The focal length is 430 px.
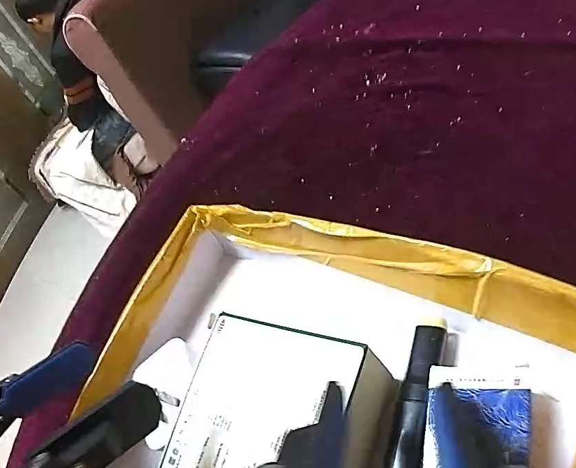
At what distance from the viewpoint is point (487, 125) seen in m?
0.230

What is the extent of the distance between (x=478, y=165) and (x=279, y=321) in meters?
0.137

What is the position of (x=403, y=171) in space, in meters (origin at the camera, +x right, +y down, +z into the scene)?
(0.066, -0.037, 0.238)

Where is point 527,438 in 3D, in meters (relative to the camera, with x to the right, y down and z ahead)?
(0.069, 0.060, 0.099)

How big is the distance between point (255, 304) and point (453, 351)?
111 mm

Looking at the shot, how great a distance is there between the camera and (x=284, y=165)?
29.1 cm

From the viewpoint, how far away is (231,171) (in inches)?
12.49

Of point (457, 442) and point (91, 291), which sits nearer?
point (457, 442)

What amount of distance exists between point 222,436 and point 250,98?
301 mm

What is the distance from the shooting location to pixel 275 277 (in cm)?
22.8

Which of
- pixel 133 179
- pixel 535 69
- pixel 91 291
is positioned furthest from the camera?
pixel 133 179

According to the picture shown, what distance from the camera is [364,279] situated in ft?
0.635

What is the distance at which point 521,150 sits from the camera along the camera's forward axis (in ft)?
0.679

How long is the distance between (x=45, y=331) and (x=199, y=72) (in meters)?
1.399

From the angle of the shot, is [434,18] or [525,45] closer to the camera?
[525,45]

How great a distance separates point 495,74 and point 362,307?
19.2 centimetres

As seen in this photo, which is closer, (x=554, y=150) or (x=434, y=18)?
(x=554, y=150)

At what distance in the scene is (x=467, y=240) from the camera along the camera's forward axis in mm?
191

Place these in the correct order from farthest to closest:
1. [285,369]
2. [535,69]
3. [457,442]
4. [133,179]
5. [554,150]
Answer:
[133,179] → [535,69] → [554,150] → [285,369] → [457,442]

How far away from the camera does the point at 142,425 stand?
0.431ft

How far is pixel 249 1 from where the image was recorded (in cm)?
134.3

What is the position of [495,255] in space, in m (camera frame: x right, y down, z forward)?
(0.095, 0.009, 0.180)

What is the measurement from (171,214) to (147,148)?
3.995 feet
